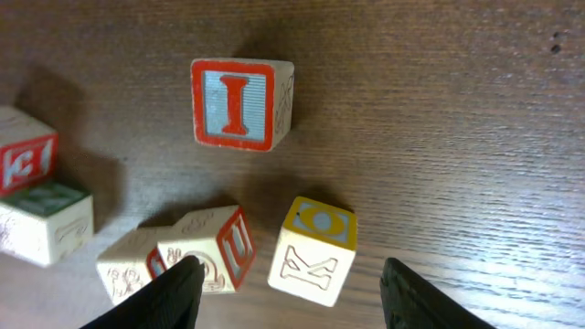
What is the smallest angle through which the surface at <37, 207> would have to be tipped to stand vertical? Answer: 2°
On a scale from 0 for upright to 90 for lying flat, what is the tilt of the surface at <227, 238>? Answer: 1°
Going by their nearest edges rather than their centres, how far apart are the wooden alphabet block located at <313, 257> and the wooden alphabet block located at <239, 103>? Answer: 0.030 meters
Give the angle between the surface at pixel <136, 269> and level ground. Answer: 5°
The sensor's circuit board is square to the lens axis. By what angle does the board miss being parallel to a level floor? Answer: 23°
